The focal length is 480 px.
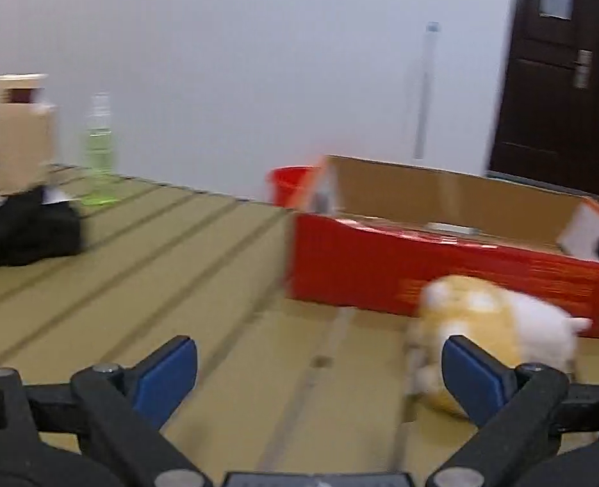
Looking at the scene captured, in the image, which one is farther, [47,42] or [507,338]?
[47,42]

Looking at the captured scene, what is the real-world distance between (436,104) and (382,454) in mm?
1425

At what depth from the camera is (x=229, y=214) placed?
540 mm

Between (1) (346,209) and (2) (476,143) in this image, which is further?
(2) (476,143)

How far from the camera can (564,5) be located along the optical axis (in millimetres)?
2935

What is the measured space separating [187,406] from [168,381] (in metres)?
0.134

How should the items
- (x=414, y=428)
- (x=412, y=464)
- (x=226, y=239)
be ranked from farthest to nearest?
(x=226, y=239), (x=414, y=428), (x=412, y=464)

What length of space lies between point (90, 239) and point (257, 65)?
4.428ft

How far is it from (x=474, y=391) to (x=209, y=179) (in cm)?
178.8

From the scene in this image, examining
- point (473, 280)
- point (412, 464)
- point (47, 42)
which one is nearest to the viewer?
point (412, 464)

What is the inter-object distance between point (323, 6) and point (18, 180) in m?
1.287

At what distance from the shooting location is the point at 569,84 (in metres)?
3.133

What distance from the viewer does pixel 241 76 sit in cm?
165.6

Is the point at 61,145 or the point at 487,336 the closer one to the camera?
the point at 487,336

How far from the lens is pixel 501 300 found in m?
0.280

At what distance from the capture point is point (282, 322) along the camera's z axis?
0.339 metres

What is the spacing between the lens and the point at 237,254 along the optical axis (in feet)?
1.444

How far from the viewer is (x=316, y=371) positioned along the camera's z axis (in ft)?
0.945

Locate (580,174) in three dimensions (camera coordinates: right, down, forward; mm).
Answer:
(2239, -535, 3319)

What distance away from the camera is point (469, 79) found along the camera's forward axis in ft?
4.624

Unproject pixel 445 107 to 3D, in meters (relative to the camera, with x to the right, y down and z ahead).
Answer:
(0.475, -0.443, 1.466)

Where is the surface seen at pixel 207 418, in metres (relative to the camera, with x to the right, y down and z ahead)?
(-0.049, 0.093, 0.239)

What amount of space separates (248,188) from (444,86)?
0.808 m
